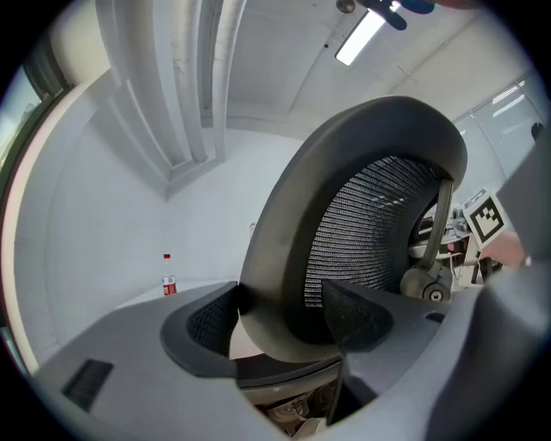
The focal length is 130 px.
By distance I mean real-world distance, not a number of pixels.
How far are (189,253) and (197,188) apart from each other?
0.566 meters

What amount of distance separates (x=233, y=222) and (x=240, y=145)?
0.864 meters

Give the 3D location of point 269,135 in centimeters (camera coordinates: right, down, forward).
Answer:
(-10.3, -102.4, 143.4)

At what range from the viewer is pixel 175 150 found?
0.885 m

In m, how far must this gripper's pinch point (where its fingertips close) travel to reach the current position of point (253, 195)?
1.122

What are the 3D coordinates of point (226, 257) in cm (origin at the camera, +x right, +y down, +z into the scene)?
(-40.4, 30.6, 97.7)

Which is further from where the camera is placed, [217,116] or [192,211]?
[192,211]

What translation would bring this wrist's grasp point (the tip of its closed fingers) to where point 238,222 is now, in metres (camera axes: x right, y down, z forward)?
(-0.335, -0.022, 0.966)

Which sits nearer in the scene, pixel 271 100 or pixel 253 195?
pixel 253 195

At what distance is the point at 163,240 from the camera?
837 millimetres

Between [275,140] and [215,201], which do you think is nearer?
[215,201]

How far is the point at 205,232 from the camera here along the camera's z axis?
3.183ft

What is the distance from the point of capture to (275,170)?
4.333 feet

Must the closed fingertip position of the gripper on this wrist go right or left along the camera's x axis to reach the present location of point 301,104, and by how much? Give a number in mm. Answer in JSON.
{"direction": "right", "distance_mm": 415}

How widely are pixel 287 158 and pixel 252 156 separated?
0.407 metres

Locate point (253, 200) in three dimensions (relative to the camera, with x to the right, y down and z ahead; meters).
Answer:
(-0.218, -0.171, 1.165)

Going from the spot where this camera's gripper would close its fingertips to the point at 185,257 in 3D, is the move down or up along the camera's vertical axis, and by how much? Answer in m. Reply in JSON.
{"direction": "down", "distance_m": 0.253}

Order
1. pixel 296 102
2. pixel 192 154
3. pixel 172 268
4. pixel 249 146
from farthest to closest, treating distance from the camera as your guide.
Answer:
pixel 296 102 → pixel 249 146 → pixel 192 154 → pixel 172 268

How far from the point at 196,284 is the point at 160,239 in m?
0.461

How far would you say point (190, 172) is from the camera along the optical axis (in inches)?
41.11

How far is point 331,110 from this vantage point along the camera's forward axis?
1935 millimetres

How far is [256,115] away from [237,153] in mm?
941

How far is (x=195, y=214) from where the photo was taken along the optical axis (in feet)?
3.213

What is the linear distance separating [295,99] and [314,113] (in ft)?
1.638

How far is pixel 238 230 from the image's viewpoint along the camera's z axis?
3.477ft

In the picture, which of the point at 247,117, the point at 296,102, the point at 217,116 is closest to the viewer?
the point at 217,116

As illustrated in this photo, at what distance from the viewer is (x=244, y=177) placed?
119.2cm
